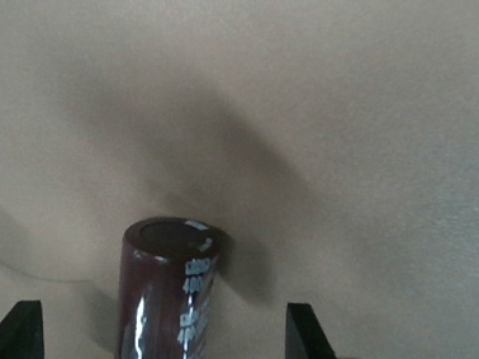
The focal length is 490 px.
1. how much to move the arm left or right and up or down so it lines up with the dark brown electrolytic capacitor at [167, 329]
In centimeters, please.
Right 0.3 centimeters; up 1.2 centimeters.
